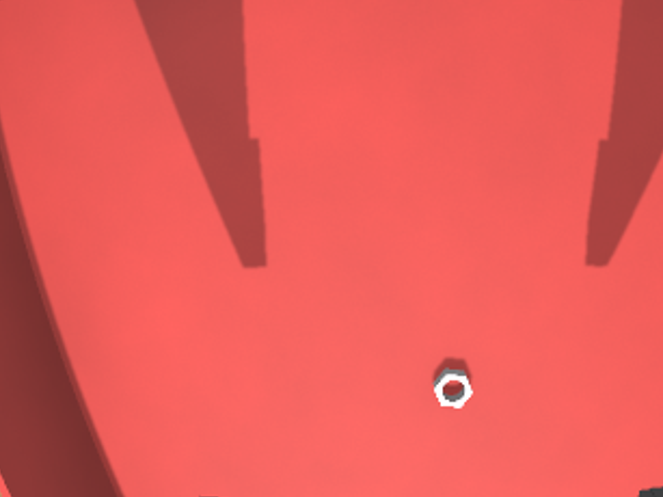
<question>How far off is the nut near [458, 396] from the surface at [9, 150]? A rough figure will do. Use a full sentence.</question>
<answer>The vector from the surface at [9, 150] to the nut near [458, 396] has a length of 154 millimeters.</answer>
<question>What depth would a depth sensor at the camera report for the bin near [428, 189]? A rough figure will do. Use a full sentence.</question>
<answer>By my estimate, the bin near [428, 189] is 178 millimeters from the camera.</answer>
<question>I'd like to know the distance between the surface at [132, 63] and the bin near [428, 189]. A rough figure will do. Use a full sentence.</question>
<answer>Taking depth into account, the surface at [132, 63] and the bin near [428, 189] are 91 millimeters apart.</answer>
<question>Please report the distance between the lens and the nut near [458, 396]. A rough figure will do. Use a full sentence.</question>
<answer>Along the camera's viewing axis, the nut near [458, 396] is 185 millimeters out.</answer>
